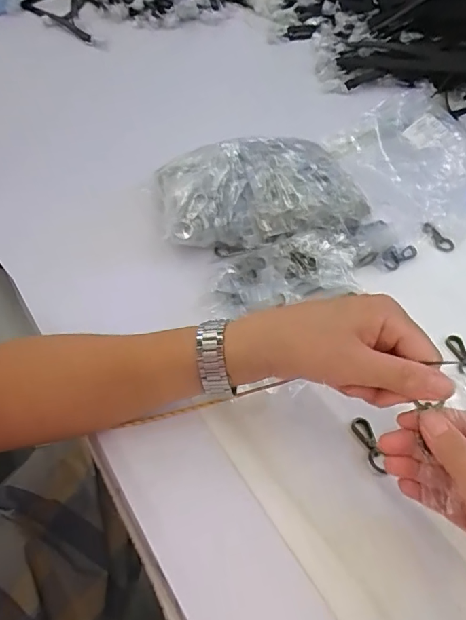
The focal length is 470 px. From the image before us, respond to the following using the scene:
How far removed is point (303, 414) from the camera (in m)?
0.416

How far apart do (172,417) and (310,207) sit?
0.288 m

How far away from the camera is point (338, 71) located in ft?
2.839

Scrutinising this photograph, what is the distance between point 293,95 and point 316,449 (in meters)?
1.205

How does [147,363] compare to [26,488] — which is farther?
[26,488]

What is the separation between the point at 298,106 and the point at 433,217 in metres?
0.961

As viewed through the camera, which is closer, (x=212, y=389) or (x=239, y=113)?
(x=212, y=389)

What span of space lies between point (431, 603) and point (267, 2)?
1.135m

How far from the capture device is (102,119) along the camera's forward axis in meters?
1.323

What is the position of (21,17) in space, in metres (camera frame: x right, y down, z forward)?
(-0.461, -0.638, 1.020)

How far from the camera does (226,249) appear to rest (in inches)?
21.78

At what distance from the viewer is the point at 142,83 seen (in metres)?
1.182

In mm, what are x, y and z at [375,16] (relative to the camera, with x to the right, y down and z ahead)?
(303, -625, 998)

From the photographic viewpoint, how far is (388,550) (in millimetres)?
353

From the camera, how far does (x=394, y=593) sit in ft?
1.094

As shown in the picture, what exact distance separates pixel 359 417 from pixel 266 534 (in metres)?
0.128

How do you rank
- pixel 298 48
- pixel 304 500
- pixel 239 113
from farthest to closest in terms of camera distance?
pixel 239 113, pixel 298 48, pixel 304 500

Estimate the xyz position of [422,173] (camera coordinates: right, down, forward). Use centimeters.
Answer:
(24.6, -17.7, 60.8)

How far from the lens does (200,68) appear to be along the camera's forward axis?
119.4cm

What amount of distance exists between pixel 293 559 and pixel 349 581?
4.4cm

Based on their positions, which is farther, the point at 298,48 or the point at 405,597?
the point at 298,48

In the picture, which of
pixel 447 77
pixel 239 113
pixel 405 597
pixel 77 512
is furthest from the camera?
pixel 239 113

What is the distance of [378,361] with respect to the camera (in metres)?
0.325
